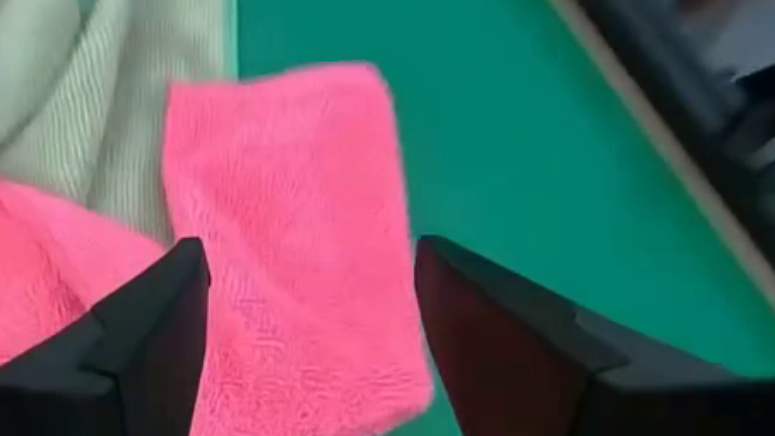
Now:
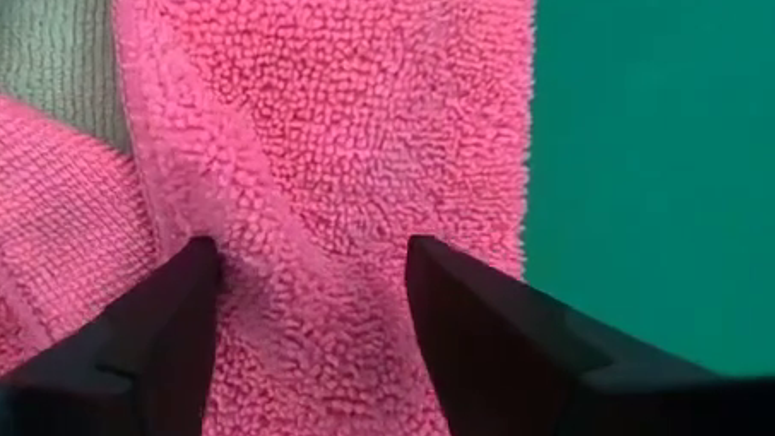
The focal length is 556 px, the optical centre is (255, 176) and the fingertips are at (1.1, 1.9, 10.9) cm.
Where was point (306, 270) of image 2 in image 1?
[282, 311]
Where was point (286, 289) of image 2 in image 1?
[271, 323]
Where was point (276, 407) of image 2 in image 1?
[268, 395]
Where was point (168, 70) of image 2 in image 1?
[192, 200]
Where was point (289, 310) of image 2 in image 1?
[275, 335]
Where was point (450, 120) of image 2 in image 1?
[357, 219]
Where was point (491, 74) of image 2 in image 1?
[378, 193]
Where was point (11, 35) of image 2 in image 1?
[110, 186]
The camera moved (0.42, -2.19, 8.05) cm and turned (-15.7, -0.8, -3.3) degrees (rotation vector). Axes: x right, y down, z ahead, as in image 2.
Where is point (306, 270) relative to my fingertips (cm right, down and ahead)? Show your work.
Match in image 1: (282, 311)
Lens distortion: small
With the camera's turn undone = (282, 311) rotated by (15.7, 0.8, 3.3) degrees = (286, 158)
Shift in y = 158 - 270 = -112 px
Pixels from centre = 158 - 176 = -18 px
Depth = (focal length · move down - pixels from centre · move ahead) / shift = (556 · (-2.19) - (-18) · 8.05) / (-112) = (-1217.64 - (-144.9)) / (-112) = -1072.74 / (-112) = 9.6 cm
Right of the camera = (x - centre x) · depth / focal length = (306 - 255) · 9.6 / 556 = 0.9 cm
Down from the camera = (y - centre y) · depth / focal length = (270 - 176) · 9.6 / 556 = 1.6 cm
Offset = (right, down, depth) - fingertips = (0.9, 1.6, 9.6) - (1.1, 1.9, 10.9) = (-0.2, -0.3, -1.3) cm
Would closing now pinch that exact spot? yes
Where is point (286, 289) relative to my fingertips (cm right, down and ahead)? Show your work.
Match in image 1: (271, 323)
Lens distortion: small
With the camera's turn undone = (271, 323) rotated by (15.7, 0.8, 3.3) degrees = (274, 168)
Shift in y = 168 - 289 = -121 px
Pixels from centre = 168 - 176 = -8 px
Depth = (focal length · move down - pixels from centre · move ahead) / shift = (556 · (-2.19) - (-8) · 8.05) / (-121) = (-1217.64 - (-64.4)) / (-121) = -1153.24 / (-121) = 9.5 cm
Right of the camera = (x - centre x) · depth / focal length = (286 - 255) · 9.5 / 556 = 0.5 cm
Down from the camera = (y - centre y) · depth / focal length = (289 - 176) · 9.5 / 556 = 1.9 cm
Offset = (right, down, depth) - fingertips = (0.5, 1.9, 9.5) - (1.1, 1.9, 10.9) = (-0.6, 0.0, -1.4) cm
Would closing now pinch that exact spot? yes
